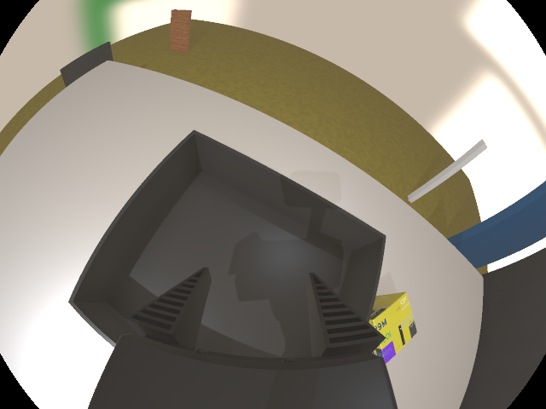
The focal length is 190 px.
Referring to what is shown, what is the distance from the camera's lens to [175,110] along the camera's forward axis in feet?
0.962

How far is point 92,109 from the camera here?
245mm

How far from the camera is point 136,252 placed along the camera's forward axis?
0.593 feet

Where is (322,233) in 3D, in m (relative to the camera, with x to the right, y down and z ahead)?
(0.067, 0.039, 0.252)

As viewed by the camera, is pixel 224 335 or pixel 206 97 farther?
pixel 206 97

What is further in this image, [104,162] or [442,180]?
[442,180]

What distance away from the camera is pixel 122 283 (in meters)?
0.160

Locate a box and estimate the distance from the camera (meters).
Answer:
(392, 323), 0.165 meters

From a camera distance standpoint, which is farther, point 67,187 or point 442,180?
point 442,180

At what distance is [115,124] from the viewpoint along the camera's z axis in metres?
0.246

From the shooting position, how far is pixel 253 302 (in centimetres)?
19.6

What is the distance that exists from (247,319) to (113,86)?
54.8 cm

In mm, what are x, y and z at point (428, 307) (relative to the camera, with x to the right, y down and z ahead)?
(305, 202, 254)

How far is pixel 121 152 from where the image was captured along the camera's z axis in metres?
0.230

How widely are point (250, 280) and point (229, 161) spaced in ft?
0.449

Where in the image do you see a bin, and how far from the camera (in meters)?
[240, 247], 0.220 meters

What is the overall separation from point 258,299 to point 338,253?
0.125m

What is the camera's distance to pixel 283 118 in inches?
69.84

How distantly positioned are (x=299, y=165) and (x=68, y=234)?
370 mm
